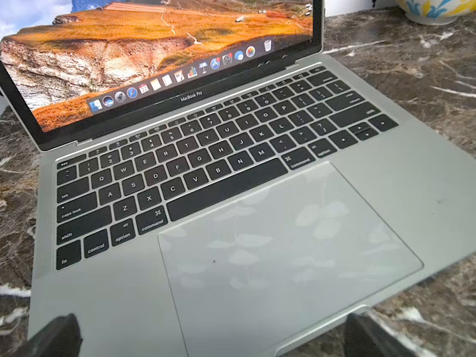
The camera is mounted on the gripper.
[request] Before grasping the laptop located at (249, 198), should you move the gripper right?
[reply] Yes.
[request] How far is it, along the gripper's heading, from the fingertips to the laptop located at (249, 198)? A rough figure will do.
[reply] Still 4 inches.
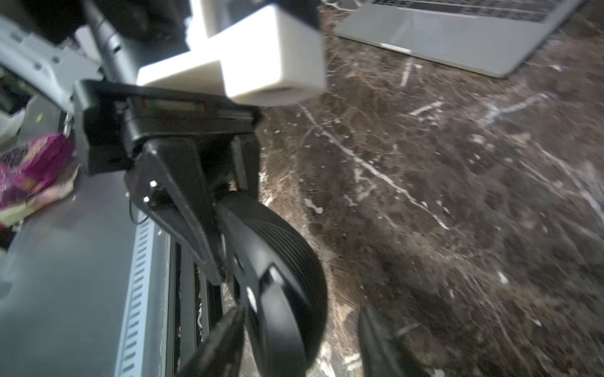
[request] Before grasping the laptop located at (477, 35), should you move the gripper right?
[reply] Yes.
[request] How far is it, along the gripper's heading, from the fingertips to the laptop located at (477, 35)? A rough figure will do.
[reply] Still 12 inches.
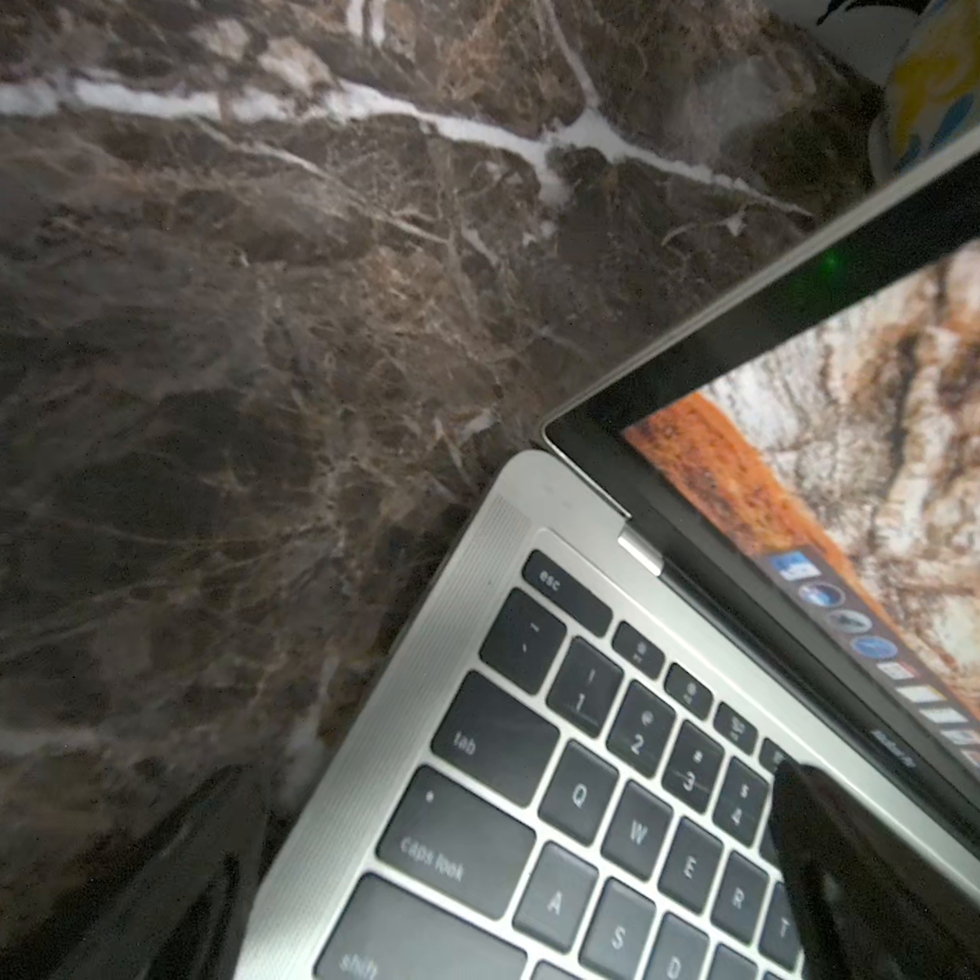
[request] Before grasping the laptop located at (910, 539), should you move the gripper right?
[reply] Yes.
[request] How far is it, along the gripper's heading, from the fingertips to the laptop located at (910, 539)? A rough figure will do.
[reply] Still 1 inch.
